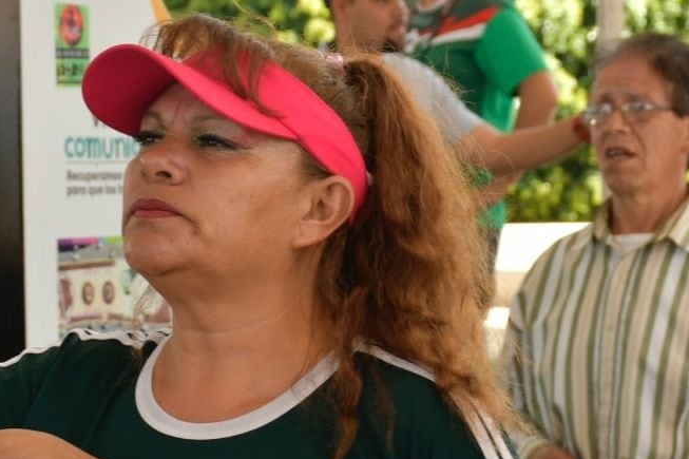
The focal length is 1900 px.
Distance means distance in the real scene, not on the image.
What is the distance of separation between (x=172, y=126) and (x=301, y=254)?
0.22 metres

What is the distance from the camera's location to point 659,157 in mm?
4505

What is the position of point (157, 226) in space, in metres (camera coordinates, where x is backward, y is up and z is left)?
(-2.29, 0.00, 0.22)

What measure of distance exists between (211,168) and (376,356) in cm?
30

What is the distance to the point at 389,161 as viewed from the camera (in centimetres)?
249

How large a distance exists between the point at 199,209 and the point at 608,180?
95.9 inches

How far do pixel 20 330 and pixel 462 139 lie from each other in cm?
172

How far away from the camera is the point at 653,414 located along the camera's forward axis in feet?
14.4

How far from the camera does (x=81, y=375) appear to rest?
2.38m

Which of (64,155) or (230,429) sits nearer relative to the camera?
(230,429)

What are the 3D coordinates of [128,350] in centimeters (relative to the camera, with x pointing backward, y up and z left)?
(-243, -15, 27)

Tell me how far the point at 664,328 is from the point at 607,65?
686 millimetres

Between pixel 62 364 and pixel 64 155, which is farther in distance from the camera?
pixel 64 155

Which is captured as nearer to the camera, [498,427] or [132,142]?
[498,427]

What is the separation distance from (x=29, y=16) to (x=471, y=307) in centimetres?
207

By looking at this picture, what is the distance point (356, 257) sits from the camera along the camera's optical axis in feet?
8.07

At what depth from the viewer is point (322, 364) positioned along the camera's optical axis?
2.31 metres

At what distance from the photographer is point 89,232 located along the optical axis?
4460 mm

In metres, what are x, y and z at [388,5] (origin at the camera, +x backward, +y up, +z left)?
(-6.33, 0.74, -0.15)

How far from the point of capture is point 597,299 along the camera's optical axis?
4.55 metres

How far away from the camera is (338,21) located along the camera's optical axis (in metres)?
6.34
